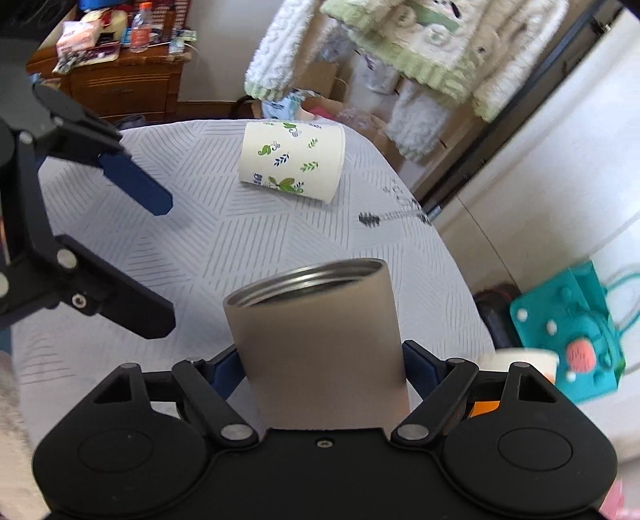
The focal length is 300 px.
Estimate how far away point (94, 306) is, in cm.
7.2
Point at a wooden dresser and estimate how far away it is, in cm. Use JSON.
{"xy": [124, 88], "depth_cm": 63.8}
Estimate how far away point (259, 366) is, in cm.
10.1
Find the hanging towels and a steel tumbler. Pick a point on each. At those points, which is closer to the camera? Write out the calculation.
Hanging towels: at (400, 60), depth: about 44.5 cm
Steel tumbler: at (320, 340), depth: about 9.2 cm
Compare the depths: 9.2 < 44.5
Closer to the camera: steel tumbler
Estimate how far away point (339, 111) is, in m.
0.905
